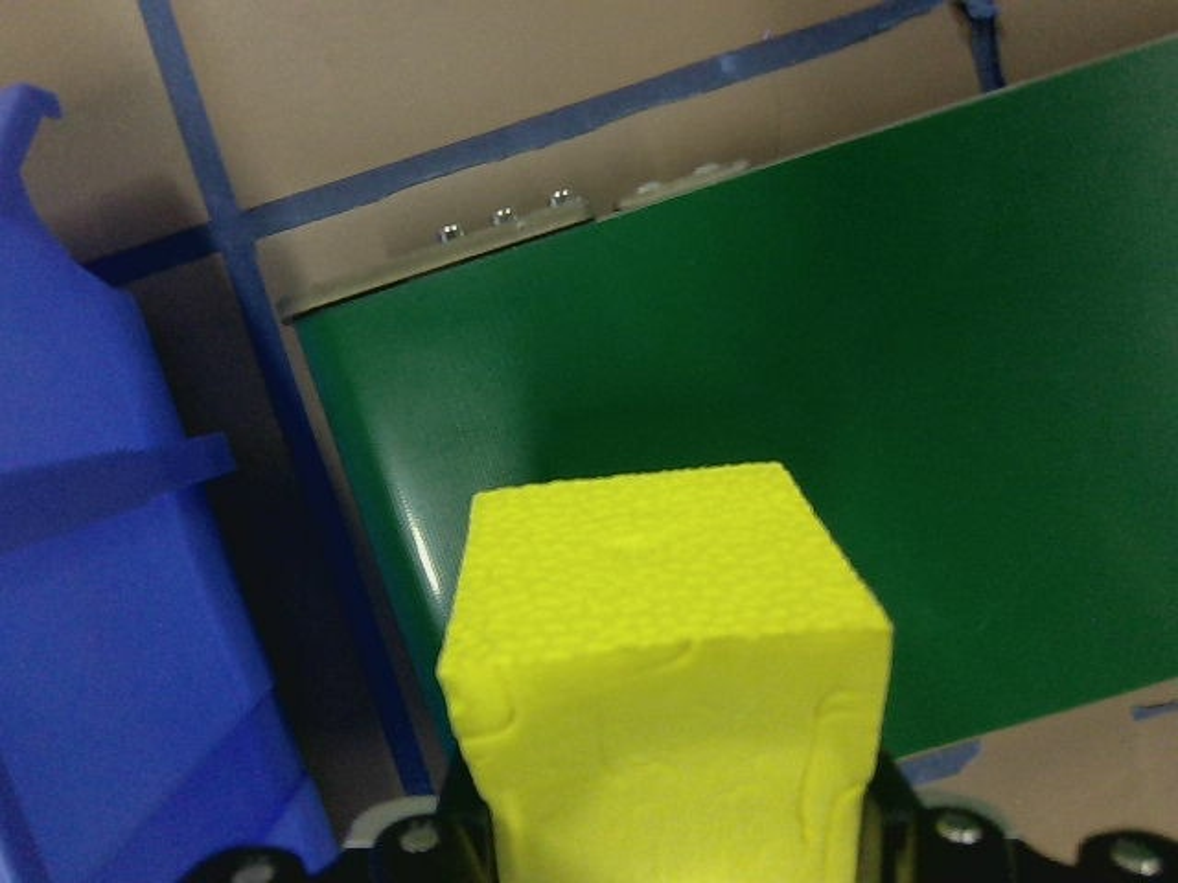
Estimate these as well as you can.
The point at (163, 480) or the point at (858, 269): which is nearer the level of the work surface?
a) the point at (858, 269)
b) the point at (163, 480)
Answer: b
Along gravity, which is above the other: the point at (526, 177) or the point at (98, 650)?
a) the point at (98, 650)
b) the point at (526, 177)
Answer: a
